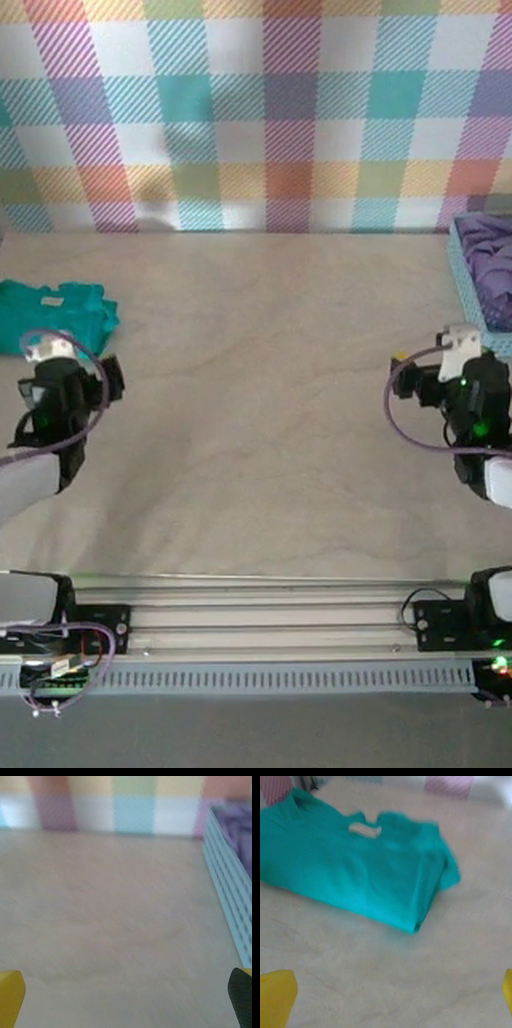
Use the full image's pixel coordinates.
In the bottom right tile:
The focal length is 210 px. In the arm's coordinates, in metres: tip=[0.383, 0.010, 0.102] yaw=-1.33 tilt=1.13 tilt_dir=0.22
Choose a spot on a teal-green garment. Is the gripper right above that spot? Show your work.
Teal-green garment: pixel (348, 875)
Spot straight below the gripper: (393, 1018)
Gap right in the image ~ -0.046 m
Gap up in the image ~ 0.115 m
Image right, in the arm's axes = (cos(yaw), sin(yaw)) = (cos(-1.33), sin(-1.33)) = (0.238, -0.971)
Image up, in the arm's axes = (-sin(yaw), cos(yaw)) = (0.971, 0.238)
Move = gap right * image right + gap up * image up = -0.046 * (0.238, -0.971) + 0.115 * (0.971, 0.238) = (0.101, 0.072) m
Target = tip + move = (0.383, 0.010) + (0.101, 0.072) = (0.484, 0.082) m
Length of the move = sqrt(0.101**2 + 0.072**2) = 0.124 m
Lined up (within 0.02 m)? 0.124 >= 0.02, so no
